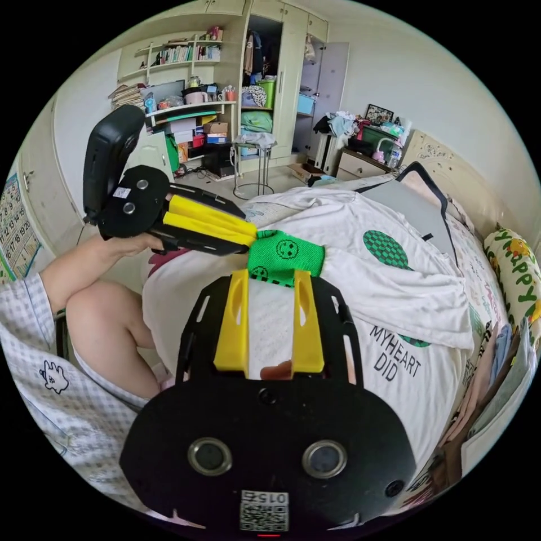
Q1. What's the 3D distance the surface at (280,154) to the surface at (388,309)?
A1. 2513 mm

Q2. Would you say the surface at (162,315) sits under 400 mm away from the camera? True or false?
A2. true

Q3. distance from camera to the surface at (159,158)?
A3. 1111 mm

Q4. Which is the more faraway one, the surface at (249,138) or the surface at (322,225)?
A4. the surface at (249,138)

